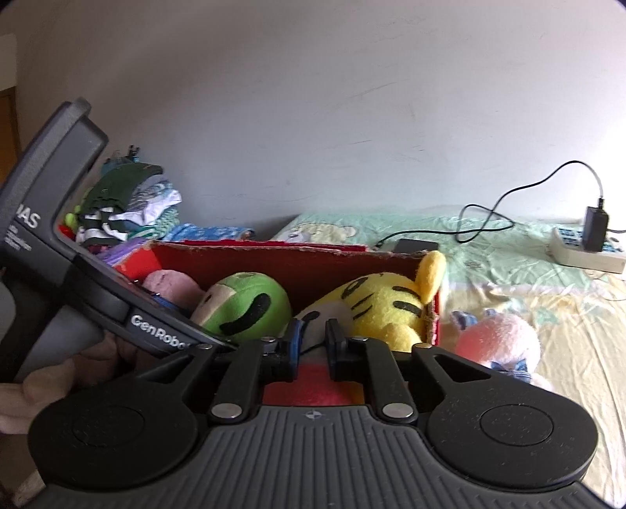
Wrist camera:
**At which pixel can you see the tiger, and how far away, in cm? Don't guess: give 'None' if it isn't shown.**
(384, 301), 14cm

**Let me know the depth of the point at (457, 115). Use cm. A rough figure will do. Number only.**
48

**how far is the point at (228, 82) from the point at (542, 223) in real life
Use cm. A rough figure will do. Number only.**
79

